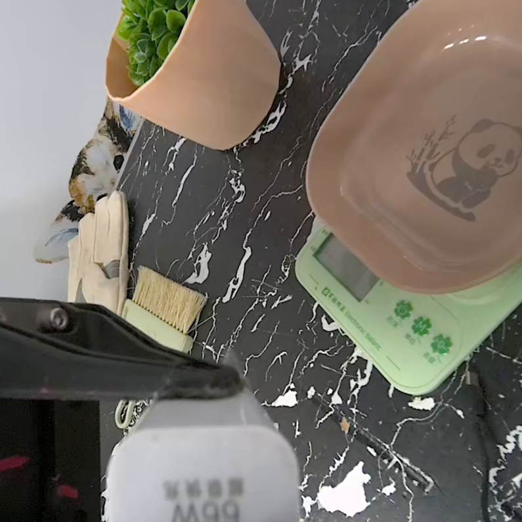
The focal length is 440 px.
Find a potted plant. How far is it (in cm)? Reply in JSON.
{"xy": [194, 60], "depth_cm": 34.4}
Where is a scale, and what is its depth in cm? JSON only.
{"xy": [417, 334], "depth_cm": 25.9}
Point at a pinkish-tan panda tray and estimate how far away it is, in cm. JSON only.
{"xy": [509, 93], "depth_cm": 23.5}
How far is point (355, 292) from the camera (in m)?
0.29
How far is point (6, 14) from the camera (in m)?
0.54
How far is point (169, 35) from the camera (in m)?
0.36
